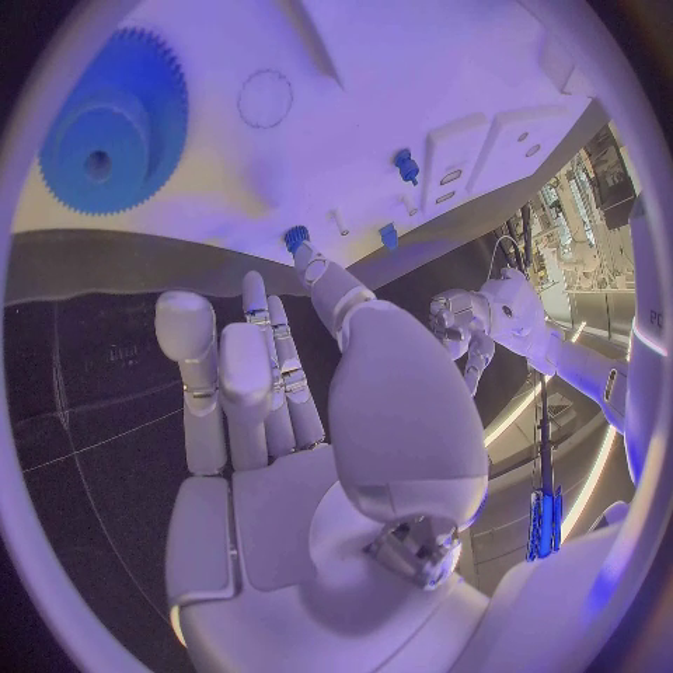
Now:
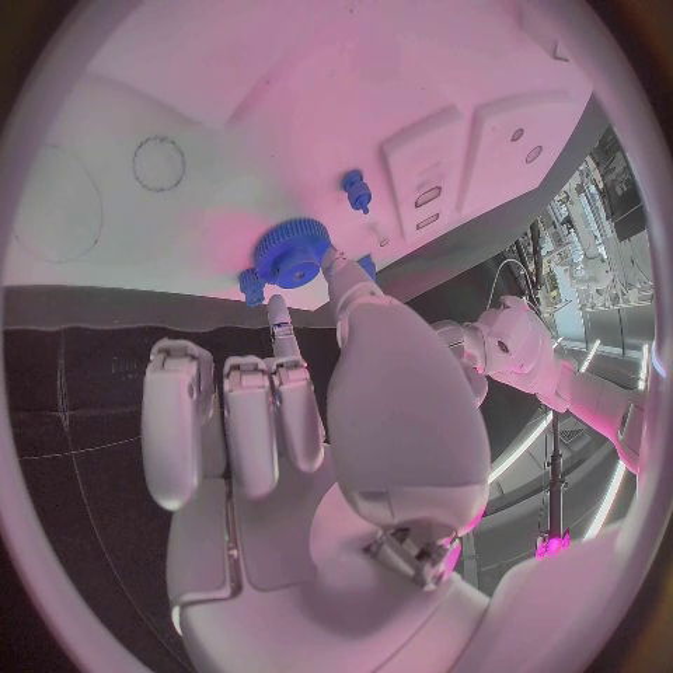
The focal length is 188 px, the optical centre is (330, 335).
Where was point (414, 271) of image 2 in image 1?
[420, 243]
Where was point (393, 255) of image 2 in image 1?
[412, 224]
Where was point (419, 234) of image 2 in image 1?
[436, 208]
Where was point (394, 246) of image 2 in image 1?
[417, 216]
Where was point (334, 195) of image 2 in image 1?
[387, 168]
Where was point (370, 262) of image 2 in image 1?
[392, 230]
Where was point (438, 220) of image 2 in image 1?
[453, 197]
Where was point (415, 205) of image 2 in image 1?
[440, 183]
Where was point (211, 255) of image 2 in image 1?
[271, 208]
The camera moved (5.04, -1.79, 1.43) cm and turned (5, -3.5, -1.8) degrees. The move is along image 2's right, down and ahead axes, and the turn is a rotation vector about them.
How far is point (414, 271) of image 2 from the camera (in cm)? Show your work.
Same point in image 1: (420, 243)
Lens distortion: too large to triangulate
Depth ≈ 32.4 cm
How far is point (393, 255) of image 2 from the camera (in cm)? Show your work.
Same point in image 1: (412, 224)
Lens distortion: too large to triangulate
Depth ≈ 23.1 cm
